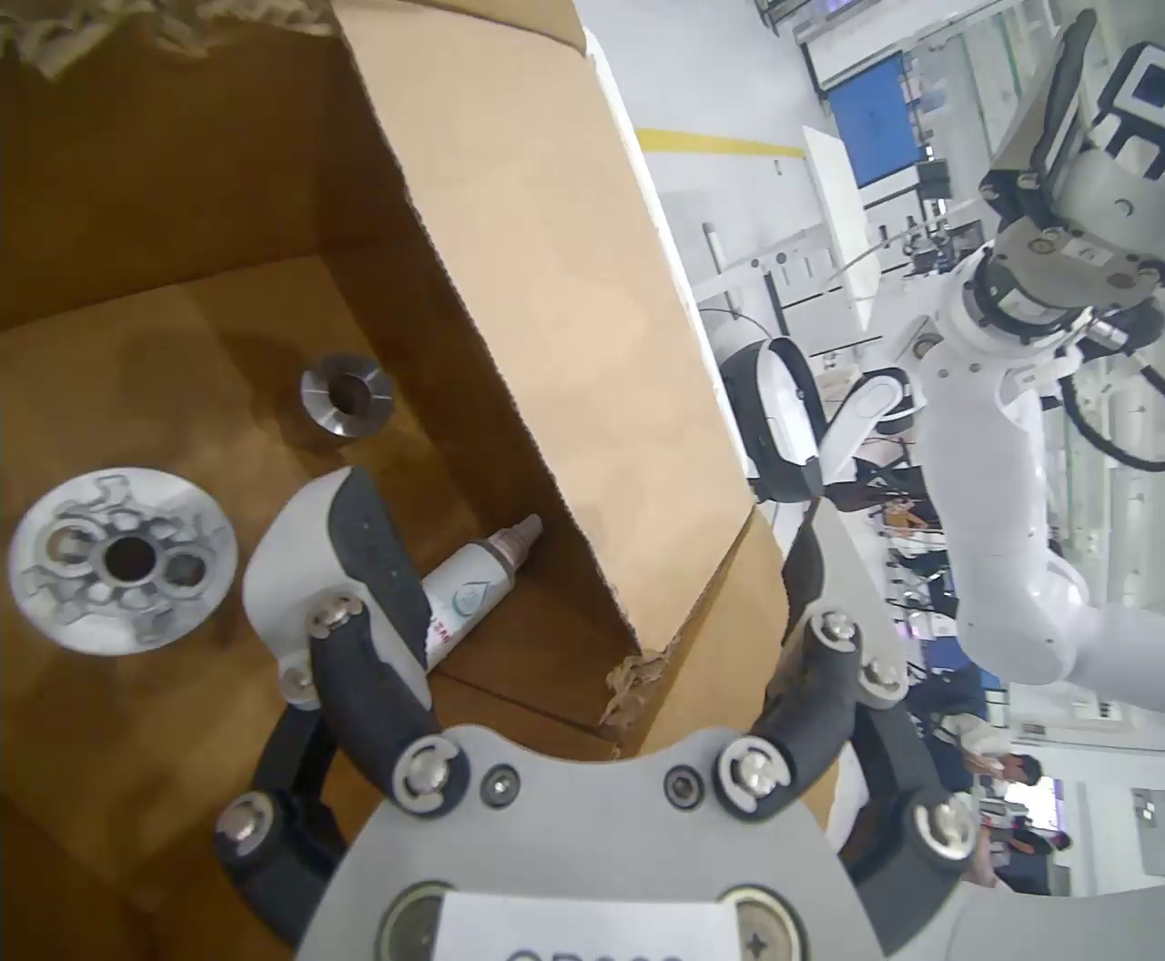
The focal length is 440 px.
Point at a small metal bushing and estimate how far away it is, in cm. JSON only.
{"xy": [345, 398], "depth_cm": 19.4}
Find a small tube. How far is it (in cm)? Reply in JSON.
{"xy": [473, 581], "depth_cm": 24.0}
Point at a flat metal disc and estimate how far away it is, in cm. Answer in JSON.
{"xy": [123, 561], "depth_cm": 12.7}
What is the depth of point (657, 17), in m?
2.097
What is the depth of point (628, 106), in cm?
175.5
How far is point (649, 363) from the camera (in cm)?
18.8
